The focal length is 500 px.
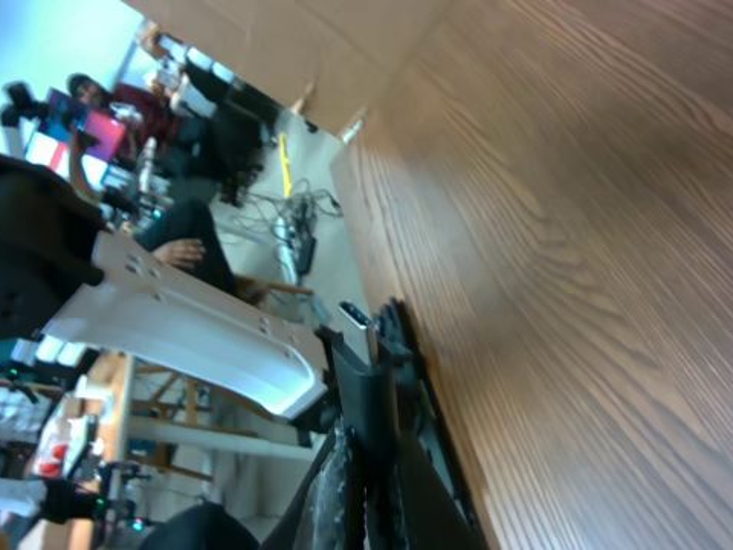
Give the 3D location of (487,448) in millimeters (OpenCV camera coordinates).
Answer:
(113, 161, 456)

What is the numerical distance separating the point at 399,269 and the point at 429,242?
5.8cm

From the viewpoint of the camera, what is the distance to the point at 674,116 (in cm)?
41.9

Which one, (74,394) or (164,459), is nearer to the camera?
(74,394)

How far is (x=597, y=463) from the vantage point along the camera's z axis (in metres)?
0.373

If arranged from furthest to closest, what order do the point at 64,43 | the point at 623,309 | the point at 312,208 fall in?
1. the point at 64,43
2. the point at 312,208
3. the point at 623,309

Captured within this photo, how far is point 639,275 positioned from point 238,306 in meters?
0.322

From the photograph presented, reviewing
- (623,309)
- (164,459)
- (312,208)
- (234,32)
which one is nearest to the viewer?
(623,309)

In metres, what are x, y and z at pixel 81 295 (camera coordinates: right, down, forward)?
(-0.166, 0.012, 0.295)

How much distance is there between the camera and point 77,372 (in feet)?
5.486

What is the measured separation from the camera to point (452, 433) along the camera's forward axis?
19.46 inches

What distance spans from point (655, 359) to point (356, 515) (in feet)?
1.230

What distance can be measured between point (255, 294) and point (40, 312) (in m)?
2.013

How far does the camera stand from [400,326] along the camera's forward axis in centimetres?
59.0

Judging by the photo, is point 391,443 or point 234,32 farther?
point 234,32

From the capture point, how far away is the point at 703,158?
38.7 cm

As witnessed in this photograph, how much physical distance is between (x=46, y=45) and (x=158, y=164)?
3.681 feet

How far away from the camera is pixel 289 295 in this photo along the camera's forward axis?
2.411 metres

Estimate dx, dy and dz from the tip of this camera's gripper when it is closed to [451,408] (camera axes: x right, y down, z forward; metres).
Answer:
(0.084, 0.103, 0.412)

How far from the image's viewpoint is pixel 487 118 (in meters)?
0.618

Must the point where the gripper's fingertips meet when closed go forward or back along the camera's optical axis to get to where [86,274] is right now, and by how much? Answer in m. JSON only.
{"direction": "forward", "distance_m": 0.192}

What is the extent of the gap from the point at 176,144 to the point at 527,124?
325.9 centimetres

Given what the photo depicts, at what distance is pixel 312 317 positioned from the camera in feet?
7.486

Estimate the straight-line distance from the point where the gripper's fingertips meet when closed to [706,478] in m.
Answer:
0.328

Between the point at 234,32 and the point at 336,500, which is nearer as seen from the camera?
the point at 336,500

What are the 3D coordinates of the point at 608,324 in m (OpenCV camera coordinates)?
(0.203, 0.041, 0.404)

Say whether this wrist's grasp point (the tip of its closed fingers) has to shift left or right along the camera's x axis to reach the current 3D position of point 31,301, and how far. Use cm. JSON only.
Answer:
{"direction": "left", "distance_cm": 18.5}
